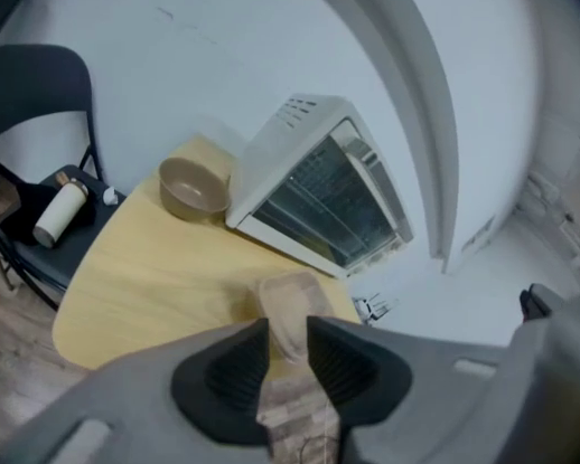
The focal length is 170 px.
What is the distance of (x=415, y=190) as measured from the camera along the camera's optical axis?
0.922 m

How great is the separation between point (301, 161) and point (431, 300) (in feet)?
11.441

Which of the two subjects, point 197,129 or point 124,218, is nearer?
point 124,218

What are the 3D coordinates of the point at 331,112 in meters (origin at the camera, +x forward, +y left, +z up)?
(0.191, -0.055, 0.155)

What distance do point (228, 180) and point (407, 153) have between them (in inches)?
33.55

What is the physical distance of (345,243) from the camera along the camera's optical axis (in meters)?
0.417

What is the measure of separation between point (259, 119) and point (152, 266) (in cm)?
55.1

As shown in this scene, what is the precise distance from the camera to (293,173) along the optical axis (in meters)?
0.250

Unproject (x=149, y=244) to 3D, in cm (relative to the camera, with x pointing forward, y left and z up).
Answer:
(18.1, 18.4, -1.5)

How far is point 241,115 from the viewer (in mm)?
488

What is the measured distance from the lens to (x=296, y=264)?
40.5 centimetres

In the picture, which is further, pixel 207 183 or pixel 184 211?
pixel 207 183

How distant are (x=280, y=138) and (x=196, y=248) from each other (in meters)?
0.238

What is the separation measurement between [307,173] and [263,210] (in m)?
0.096

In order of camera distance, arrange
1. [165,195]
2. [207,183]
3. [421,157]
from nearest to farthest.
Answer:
[165,195] < [207,183] < [421,157]

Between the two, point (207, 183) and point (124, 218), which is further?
point (207, 183)

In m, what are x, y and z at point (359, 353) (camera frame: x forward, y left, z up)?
(0.063, -0.032, -0.054)

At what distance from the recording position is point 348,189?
29.3 cm

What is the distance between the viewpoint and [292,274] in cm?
28.7

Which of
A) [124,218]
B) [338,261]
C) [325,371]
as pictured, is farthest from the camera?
[338,261]

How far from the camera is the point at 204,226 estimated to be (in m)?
0.269

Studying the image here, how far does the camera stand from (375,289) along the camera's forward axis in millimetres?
1751

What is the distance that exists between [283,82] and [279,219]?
1.583 ft
